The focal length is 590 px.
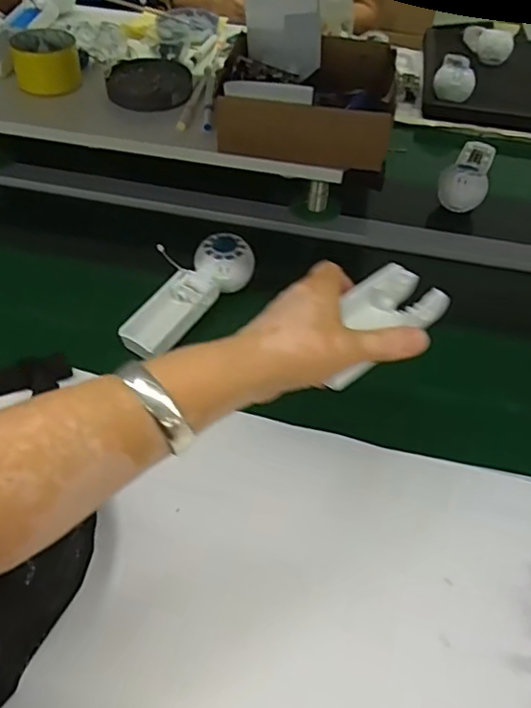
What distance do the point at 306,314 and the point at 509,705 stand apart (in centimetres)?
29.7

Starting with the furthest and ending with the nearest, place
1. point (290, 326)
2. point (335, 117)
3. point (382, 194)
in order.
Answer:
point (382, 194)
point (335, 117)
point (290, 326)

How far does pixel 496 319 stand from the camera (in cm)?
138.0

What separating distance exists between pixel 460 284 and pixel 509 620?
100.6 centimetres

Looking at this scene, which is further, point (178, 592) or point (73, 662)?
point (178, 592)

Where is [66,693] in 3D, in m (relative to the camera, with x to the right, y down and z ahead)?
(-0.132, 0.225, 0.397)

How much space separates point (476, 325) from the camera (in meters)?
1.37

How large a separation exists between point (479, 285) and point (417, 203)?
32.2 cm

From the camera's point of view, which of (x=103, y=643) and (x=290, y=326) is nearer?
(x=290, y=326)

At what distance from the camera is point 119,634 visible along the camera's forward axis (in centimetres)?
42.6

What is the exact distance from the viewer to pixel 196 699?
1.385 feet

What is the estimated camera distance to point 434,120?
101.2 centimetres

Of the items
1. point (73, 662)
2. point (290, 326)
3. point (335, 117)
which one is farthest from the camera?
point (335, 117)

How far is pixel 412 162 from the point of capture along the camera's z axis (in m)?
1.09

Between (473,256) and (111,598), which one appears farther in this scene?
(473,256)

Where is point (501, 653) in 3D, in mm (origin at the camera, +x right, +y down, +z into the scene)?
(165, 210, 417)

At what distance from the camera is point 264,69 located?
2.407 ft

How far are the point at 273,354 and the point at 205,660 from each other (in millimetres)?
250

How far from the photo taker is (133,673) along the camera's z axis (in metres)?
0.42

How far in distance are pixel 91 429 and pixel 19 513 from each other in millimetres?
51

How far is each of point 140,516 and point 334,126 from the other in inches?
18.83

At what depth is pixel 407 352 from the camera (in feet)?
1.23

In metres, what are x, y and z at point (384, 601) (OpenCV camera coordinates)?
(0.092, 0.189, 0.456)
